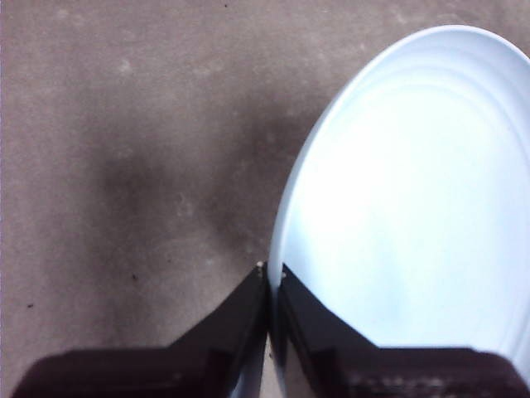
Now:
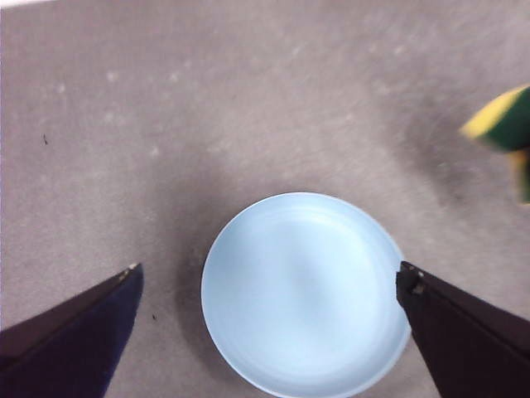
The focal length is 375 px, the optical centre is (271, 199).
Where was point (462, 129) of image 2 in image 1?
hidden
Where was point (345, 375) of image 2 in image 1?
hidden
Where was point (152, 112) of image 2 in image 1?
[122, 12]
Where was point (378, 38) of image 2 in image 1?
out of view
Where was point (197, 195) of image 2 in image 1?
[183, 128]
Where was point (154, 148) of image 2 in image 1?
[125, 61]
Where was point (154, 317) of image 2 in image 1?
[134, 276]
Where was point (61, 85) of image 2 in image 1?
out of view
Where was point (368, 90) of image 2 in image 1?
[383, 17]
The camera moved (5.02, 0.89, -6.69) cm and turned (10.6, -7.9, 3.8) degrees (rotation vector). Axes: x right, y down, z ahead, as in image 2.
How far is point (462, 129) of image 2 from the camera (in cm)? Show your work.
Same point in image 1: hidden, so can't triangulate
Depth ≈ 50.7 cm
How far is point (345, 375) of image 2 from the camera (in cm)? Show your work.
Same point in image 1: hidden, so can't triangulate
Depth ≈ 33.5 cm
